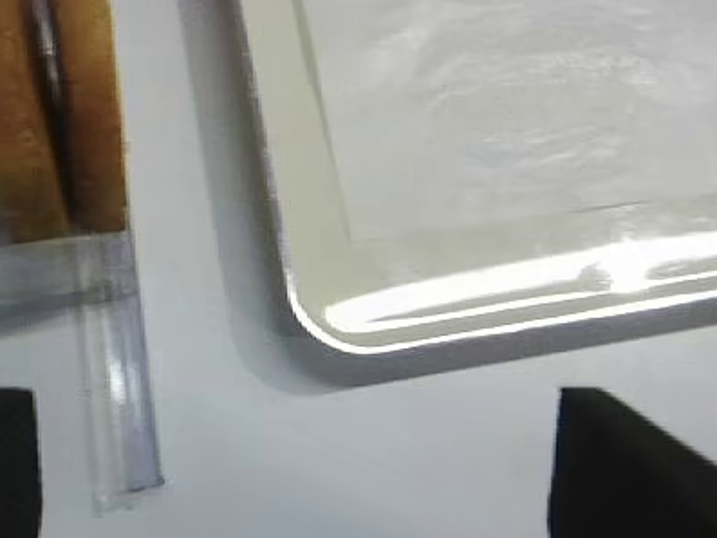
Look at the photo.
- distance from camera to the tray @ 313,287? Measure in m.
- 0.347 m
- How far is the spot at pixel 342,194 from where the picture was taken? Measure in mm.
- 363 mm
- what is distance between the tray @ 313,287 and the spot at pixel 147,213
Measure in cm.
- 7.2 cm
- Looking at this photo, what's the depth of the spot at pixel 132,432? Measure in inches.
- 12.6 in
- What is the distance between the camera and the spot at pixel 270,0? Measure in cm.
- 38.5 cm
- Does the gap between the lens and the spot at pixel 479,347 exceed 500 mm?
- no
